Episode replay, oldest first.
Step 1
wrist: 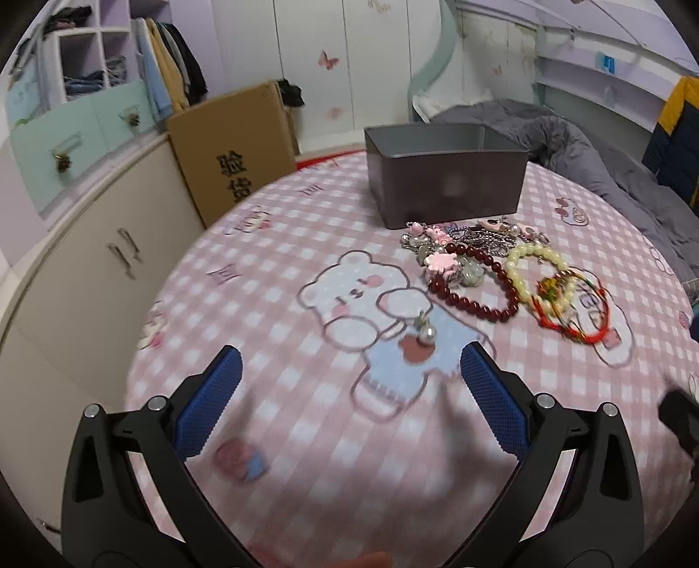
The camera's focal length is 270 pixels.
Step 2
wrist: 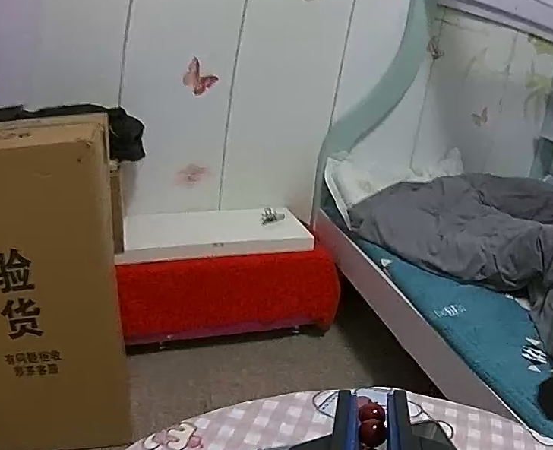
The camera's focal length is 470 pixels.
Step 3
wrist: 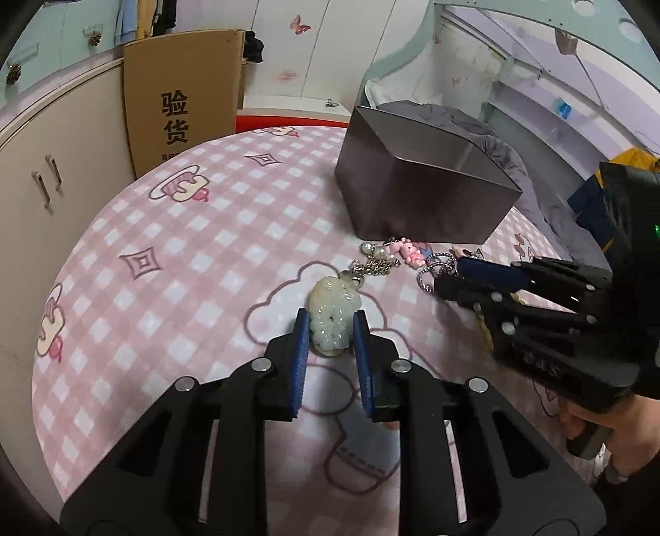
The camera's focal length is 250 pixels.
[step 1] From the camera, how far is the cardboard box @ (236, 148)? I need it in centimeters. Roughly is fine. Looks like 88 centimetres.
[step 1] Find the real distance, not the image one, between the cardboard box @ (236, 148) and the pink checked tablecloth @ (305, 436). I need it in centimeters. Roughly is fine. About 102 centimetres.
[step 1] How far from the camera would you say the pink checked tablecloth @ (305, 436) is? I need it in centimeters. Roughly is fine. I'd say 12 centimetres.
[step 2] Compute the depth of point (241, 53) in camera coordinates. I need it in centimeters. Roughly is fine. I'd estimate 159 centimetres.
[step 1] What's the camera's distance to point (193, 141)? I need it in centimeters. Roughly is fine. Roughly 81 centimetres.
